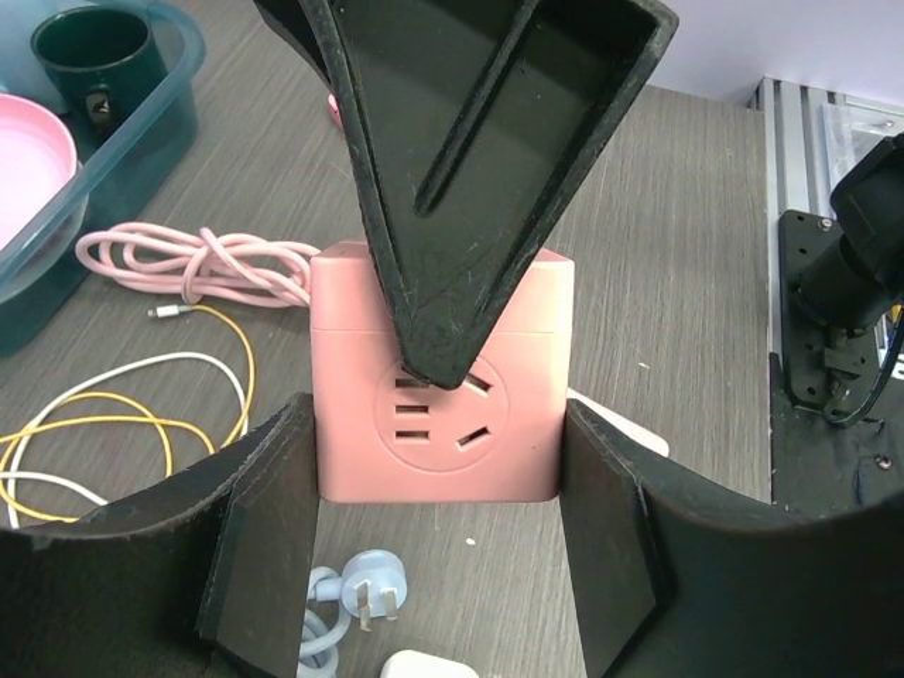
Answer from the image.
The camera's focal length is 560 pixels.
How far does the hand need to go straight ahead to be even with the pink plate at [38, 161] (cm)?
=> 29.4 centimeters
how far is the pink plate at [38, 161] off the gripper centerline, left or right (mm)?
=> left 310 millimeters
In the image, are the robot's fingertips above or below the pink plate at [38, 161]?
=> below
